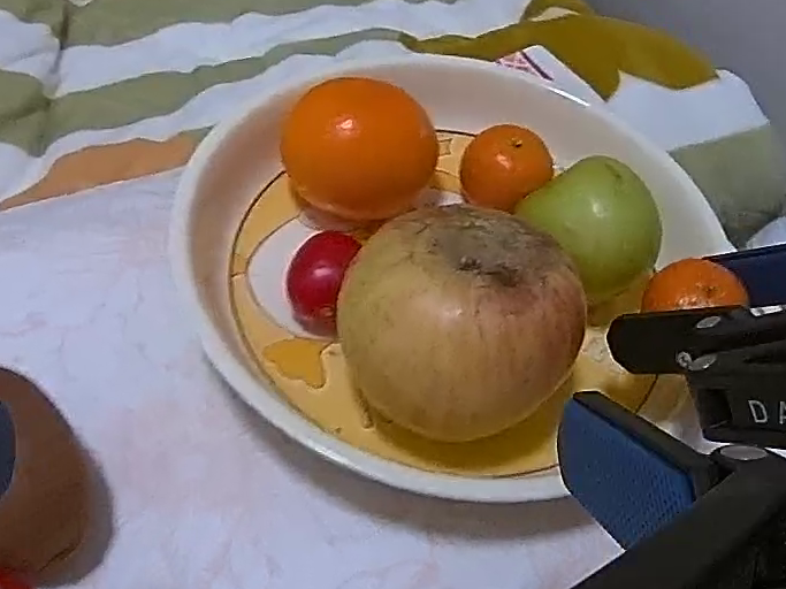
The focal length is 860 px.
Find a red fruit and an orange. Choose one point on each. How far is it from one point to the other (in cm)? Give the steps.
Red fruit: at (317, 272), depth ≈ 28.0 cm
Orange: at (360, 147), depth ≈ 30.5 cm
Gap across the image ≈ 4.5 cm
Depth gap = 30.5 − 28.0 = 2.5 cm
Distance = √(gap across the image² + depth gap²) = √(4.5² + 2.5²) = 5.1 cm
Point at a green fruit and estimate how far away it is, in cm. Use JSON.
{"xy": [597, 209], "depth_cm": 27.6}
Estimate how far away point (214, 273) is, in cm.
29.1
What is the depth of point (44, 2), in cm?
72.2
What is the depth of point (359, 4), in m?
0.772
